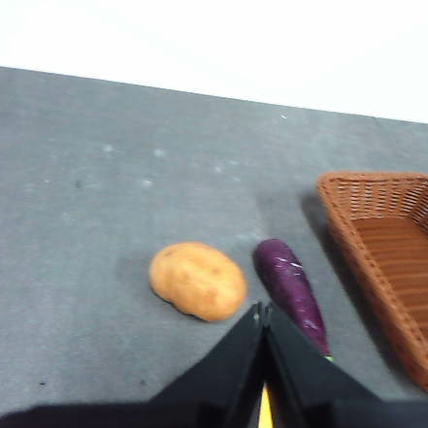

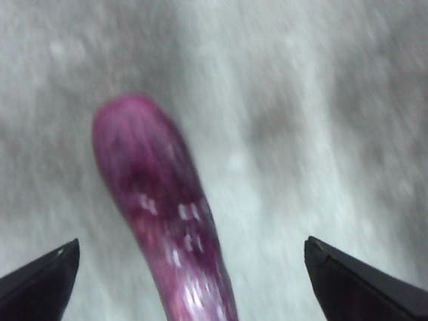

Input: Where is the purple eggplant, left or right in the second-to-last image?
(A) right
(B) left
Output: A
